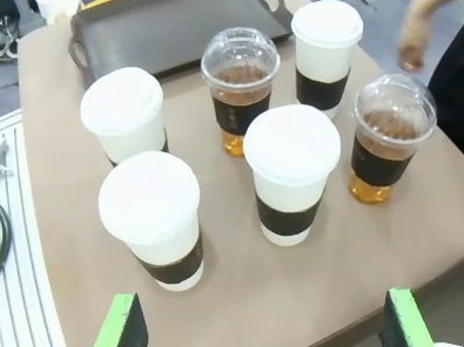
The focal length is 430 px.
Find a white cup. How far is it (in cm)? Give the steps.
Position in the image: (291, 172)
Edge pixels: (253, 175), (329, 175)
Size in the image = 329 - 253 = 76 px
Physical size ≈ 7.0 cm
Distance = focal length * physical size / size in the image = 430 * 7.0 / 76 = 39.6 cm
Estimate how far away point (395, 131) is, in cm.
41.4
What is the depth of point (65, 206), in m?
0.533
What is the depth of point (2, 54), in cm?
209.5
